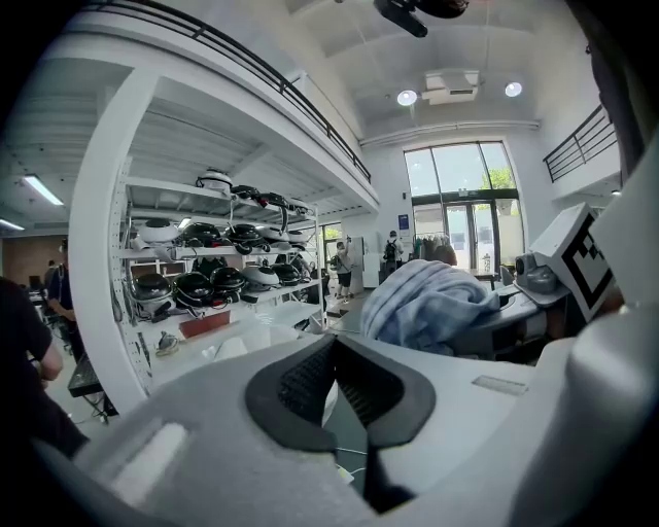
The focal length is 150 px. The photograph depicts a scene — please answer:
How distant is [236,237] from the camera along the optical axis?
3.934 feet

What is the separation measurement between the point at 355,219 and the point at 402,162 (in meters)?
2.246

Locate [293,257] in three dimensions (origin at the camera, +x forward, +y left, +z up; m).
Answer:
(2.269, 0.551, 0.054)

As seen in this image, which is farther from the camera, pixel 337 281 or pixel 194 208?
pixel 337 281

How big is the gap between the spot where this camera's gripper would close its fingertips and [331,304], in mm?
3700

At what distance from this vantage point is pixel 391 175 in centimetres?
407.7

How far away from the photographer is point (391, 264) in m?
3.733

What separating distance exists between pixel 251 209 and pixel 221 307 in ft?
3.094

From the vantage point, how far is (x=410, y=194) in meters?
3.946

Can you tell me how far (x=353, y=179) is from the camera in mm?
2843

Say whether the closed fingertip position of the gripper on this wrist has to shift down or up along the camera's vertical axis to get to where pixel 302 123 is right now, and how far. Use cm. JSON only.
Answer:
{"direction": "up", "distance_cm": 164.0}

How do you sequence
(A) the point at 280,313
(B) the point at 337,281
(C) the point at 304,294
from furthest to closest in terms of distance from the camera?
1. (B) the point at 337,281
2. (C) the point at 304,294
3. (A) the point at 280,313

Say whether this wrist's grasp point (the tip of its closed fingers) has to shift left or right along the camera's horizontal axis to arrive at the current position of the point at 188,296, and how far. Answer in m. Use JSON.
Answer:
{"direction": "left", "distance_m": 0.973}

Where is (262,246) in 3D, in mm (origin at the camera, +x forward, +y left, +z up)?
(1275, 595, 129)

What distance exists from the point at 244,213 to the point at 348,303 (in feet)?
9.278

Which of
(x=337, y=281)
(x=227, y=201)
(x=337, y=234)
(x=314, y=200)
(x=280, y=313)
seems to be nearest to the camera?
(x=227, y=201)

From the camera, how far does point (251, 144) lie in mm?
1631

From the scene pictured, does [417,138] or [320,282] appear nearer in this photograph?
[320,282]

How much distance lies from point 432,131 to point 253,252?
5377mm

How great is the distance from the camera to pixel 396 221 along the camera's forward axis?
422.1 cm

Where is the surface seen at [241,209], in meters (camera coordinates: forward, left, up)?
(1.361, 0.876, 0.509)

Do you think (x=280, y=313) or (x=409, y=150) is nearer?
(x=280, y=313)

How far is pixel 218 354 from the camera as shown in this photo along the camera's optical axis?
2.641 ft

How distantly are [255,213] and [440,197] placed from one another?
4.632m

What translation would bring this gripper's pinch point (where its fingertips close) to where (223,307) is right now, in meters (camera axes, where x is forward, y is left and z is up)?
(0.869, 0.785, -0.280)

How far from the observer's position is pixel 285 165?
2216mm

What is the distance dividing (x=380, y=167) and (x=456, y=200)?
7.953 feet
